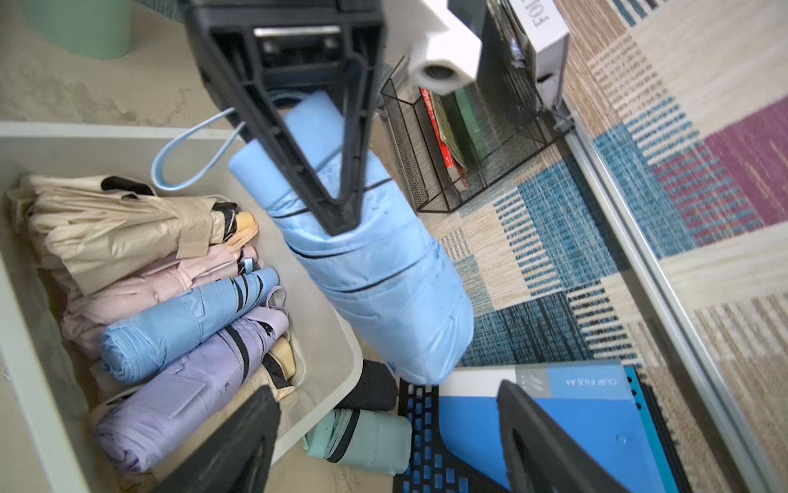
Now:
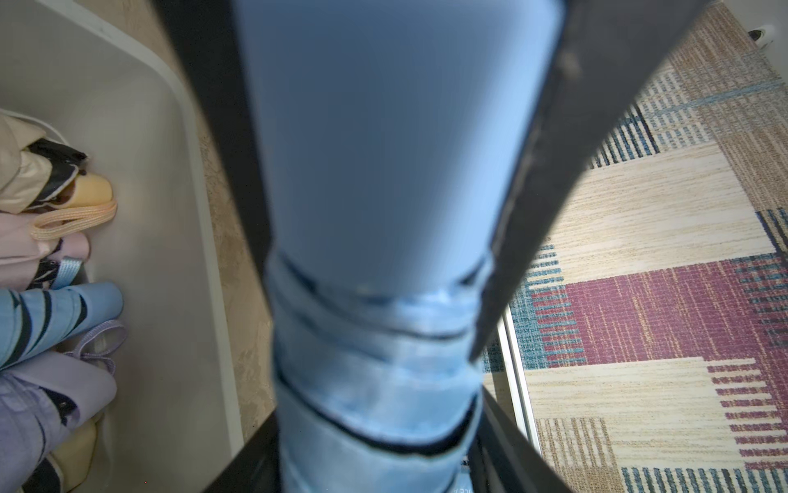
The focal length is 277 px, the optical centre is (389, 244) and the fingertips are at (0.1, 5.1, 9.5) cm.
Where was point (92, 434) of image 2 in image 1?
[288, 347]
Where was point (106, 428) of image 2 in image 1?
[295, 345]
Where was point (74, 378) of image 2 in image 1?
[268, 315]
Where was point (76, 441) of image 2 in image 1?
[282, 348]
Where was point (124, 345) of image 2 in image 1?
[287, 298]
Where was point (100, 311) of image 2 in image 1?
[269, 282]
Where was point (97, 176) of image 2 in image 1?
[244, 212]
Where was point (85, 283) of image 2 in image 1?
[259, 269]
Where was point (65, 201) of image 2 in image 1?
[236, 230]
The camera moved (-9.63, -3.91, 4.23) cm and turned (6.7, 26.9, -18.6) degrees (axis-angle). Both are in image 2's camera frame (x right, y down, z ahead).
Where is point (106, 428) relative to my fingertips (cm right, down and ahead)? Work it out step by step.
Match in image 1: (295, 345)
Lens distortion: small
With the camera's turn undone = (295, 345) rotated by (-6.7, -26.9, 18.6) degrees = (40, 354)
Disparity in y = 354 - 428 = -74 px
Pixels from centre = 354 - 244 = 110 px
Depth = (focal length × move down - pixels from centre × move ahead) / disparity = (277 × (-3.91) - 110 × 4.23) / (-74) = (-1083.07 - 465.3) / (-74) = -1548.37 / (-74) = 20.9 cm
Right of the camera ≈ -21.4 cm
Down from the camera ≈ 13.0 cm
From the fingertips = (right, down, depth) - fingertips = (-21.4, 13.0, 20.9) - (0.1, 5.1, 9.5) = (-21.5, 7.9, 11.4) cm
Between the fingers? no
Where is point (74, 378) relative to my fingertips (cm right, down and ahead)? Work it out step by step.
Match in image 1: (268, 315)
Lens distortion: small
With the camera's turn undone = (268, 315) rotated by (-6.7, -26.9, 18.6) degrees = (7, 300)
Disparity in y = 300 - 378 = -78 px
Pixels from centre = 300 - 244 = 56 px
Depth = (focal length × move down - pixels from centre × move ahead) / disparity = (277 × (-3.91) - 56 × 4.23) / (-78) = (-1083.07 - 236.88) / (-78) = -1319.95 / (-78) = 16.9 cm
Right of the camera ≈ -19.3 cm
Down from the camera ≈ 7.7 cm
From the fingertips = (right, down, depth) - fingertips = (-19.3, 7.7, 16.9) - (0.1, 5.1, 9.5) = (-19.4, 2.6, 7.4) cm
Between the fingers? no
